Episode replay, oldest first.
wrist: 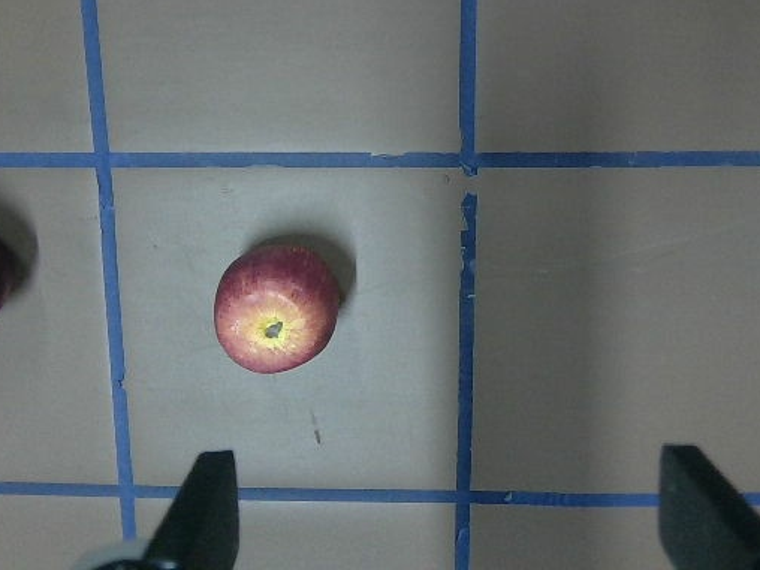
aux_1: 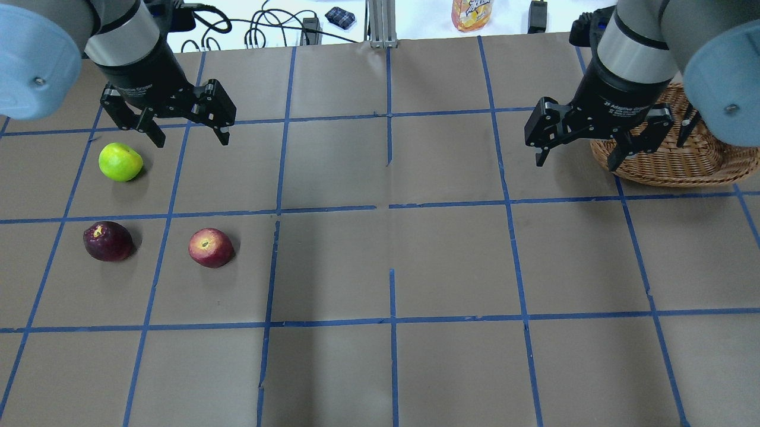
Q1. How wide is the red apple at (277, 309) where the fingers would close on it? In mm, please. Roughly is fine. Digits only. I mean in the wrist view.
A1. 72

